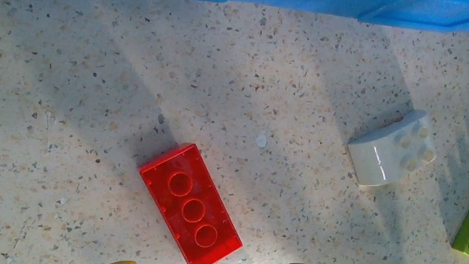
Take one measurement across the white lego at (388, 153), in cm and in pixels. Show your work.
True span ≈ 5.6 cm
Edges: (355, 170), (431, 132)
Apparent span = √((431 - 355)² + (170 - 132)²) = 85 px
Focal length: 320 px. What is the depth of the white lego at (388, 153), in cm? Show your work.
Distance from the camera = focal length × true span / apparent span = 320 × 5.6 / 85 = 21.1 cm
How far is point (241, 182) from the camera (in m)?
0.198
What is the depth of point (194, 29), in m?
0.179
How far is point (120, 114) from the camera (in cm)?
17.2
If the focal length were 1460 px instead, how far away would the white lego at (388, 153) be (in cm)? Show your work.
Distance from the camera = focal length × true span / apparent span = 1460 × 5.6 / 85 = 96.2 cm
